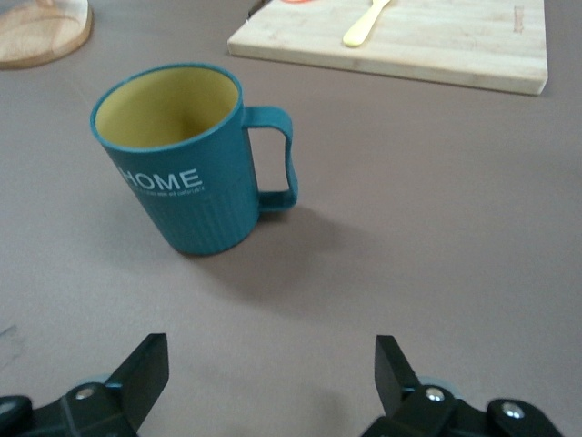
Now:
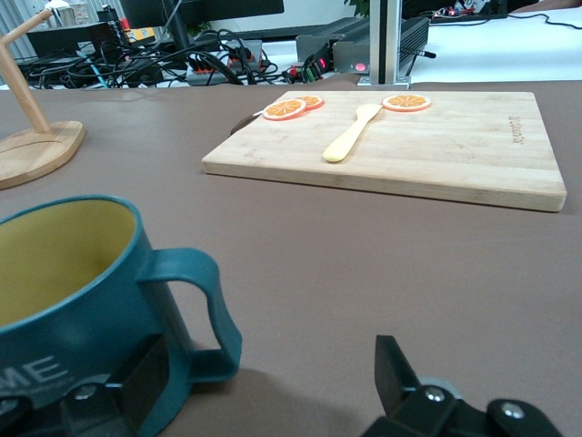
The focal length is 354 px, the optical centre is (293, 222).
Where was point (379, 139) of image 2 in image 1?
[393, 26]
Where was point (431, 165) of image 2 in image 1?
[439, 52]
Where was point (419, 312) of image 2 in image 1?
[421, 166]
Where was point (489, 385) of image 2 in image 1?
[466, 209]
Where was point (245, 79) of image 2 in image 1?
out of view
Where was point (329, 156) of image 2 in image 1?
[349, 40]
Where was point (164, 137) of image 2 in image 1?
[178, 17]
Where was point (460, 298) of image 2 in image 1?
[452, 157]
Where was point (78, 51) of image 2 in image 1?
out of view
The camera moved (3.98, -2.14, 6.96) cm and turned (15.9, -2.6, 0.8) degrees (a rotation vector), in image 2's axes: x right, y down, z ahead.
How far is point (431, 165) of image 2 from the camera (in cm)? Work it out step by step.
Match in image 1: (439, 52)
Lens distortion: small
With the camera's turn undone = (439, 52) rotated by (-15.9, 2.6, -0.8) degrees = (443, 157)
Parallax in x = 443 − 431 = 12 px
Pixels from centre = 443 − 293 = 150 px
Depth = (focal length × move right − pixels from centre × move ahead) ÷ parallax = (354 × 3.98 − 150 × 6.96) ÷ 12 = (1408.92 − 1044) ÷ 12 = 364.92 ÷ 12 = 30.4 cm
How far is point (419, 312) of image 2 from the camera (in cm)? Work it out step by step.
Match in image 1: (421, 166)
Lens distortion: small
With the camera's turn undone = (421, 166) rotated by (-15.9, 2.6, -0.8) degrees = (439, 263)
Parallax in y = 263 − 312 = -49 px
Pixels from centre = 263 − 222 = 41 px
Depth = (focal length × move down − pixels from centre × move ahead) ÷ parallax = (354 × (-2.14) − 41 × 6.96) ÷ (-49) = (-757.56 − 285.36) ÷ (-49) = -1042.92 ÷ (-49) = 21.3 cm
